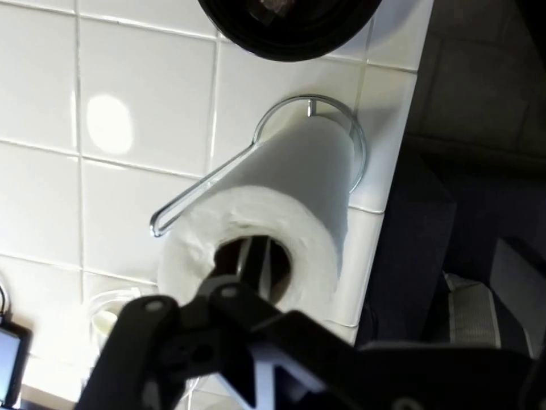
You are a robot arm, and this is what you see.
The roll @ 310,165 appears at a camera distance of 24 cm.
The spot at 381,60 is at a depth of 41 cm.
The distance between the lens and the spot at 186,276 is 20 cm.
Measured from the camera, the spot at 79,333 is 59 cm away.
